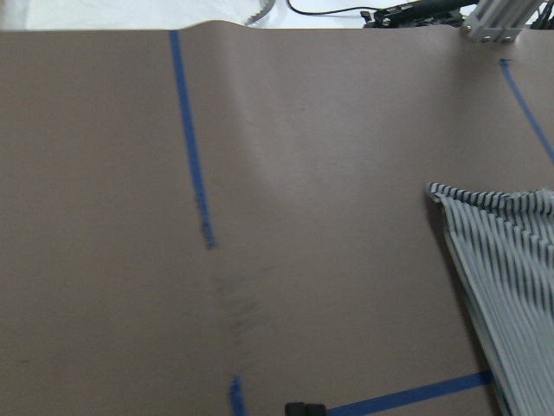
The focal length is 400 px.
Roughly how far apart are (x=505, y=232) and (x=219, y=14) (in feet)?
1.703

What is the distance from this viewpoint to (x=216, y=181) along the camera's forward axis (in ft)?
1.300

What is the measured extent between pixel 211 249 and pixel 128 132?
15.5 centimetres

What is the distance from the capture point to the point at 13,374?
0.311 metres

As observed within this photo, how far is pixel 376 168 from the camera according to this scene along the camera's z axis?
1.373ft

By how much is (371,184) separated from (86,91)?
316mm

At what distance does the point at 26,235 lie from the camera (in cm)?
35.8

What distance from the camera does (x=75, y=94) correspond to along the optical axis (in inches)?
16.78

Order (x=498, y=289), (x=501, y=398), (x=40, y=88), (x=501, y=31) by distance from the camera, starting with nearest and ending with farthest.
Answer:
(x=501, y=398) < (x=498, y=289) < (x=40, y=88) < (x=501, y=31)

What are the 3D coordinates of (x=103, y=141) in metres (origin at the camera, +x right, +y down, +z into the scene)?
(-0.175, -0.069, 0.405)

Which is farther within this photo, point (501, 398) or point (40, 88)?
point (40, 88)

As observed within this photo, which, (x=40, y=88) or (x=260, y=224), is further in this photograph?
(x=40, y=88)

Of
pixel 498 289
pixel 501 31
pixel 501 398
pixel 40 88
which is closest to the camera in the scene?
pixel 501 398

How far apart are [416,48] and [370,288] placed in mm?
315

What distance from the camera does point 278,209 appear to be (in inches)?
15.32

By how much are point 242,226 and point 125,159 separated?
0.447 ft

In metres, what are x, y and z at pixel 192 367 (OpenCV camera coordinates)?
(-0.068, 0.126, 0.323)

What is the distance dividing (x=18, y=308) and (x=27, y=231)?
69 mm

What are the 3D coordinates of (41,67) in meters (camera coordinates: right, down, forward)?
(-0.257, -0.156, 0.438)

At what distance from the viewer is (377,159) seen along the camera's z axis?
16.65 inches

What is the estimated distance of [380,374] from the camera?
1.089 feet

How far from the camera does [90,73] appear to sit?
44.0cm

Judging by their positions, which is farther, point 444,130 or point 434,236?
point 444,130
